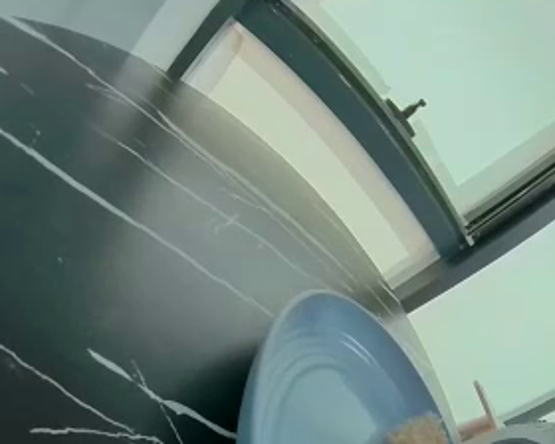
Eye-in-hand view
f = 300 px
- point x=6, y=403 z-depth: 5.4 cm
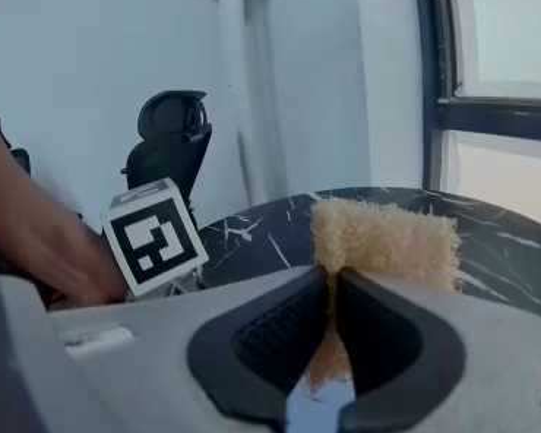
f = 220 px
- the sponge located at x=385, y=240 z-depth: 8.1 cm
